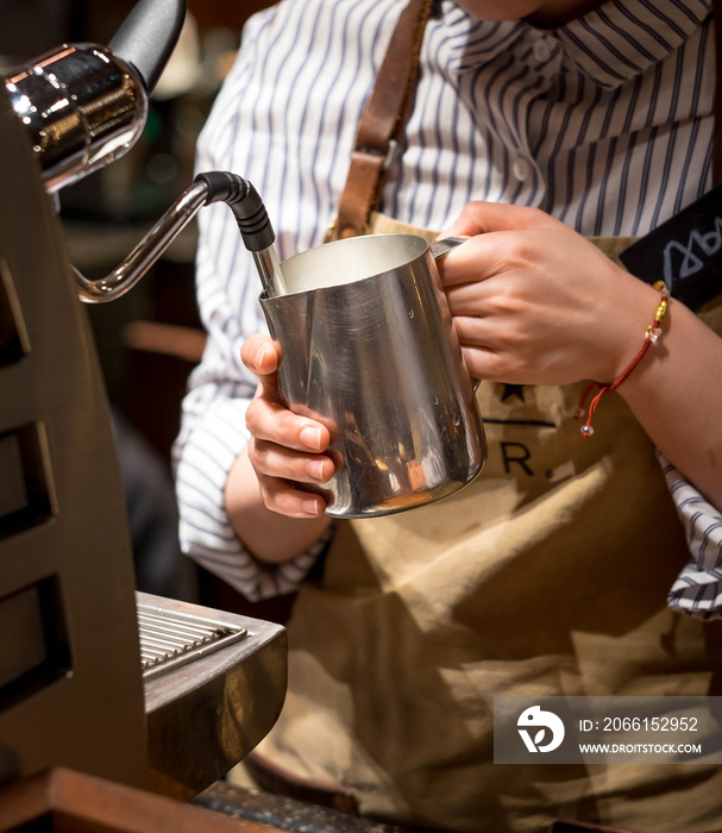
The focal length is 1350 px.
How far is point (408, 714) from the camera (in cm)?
83.4
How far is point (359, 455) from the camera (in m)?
0.572
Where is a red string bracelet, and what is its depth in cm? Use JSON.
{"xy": [635, 361], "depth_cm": 66.8}
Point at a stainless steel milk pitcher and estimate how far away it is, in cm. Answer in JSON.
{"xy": [377, 373], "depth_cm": 55.7}
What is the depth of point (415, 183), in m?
0.810
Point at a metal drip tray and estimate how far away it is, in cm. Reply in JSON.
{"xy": [205, 690], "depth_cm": 52.6}
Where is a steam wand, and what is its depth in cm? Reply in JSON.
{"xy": [180, 219], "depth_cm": 52.0}
